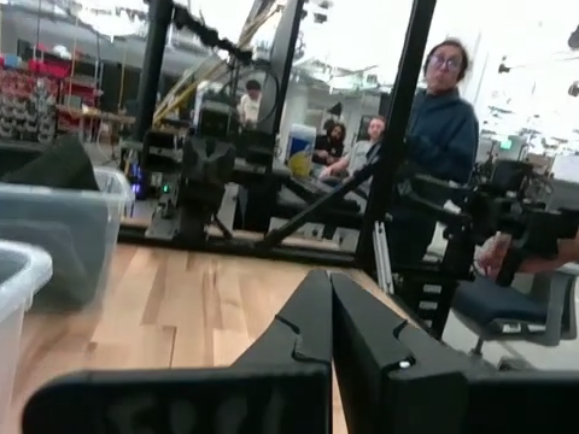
The surface at (58,373) appears at a camera distance of 355 mm.
Measured from the camera, the surface at (1,165) is 508 mm away.
In camera coordinates, the surface at (218,109) has a depth of 586 mm.
Seen from the camera, the surface at (263,159) lies at a depth of 606 mm.
The camera's distance to the surface at (104,358) comes out to 385 mm.
The camera sees the surface at (1,203) at a depth of 415 mm.
The surface at (85,211) sits 458 mm from the camera.
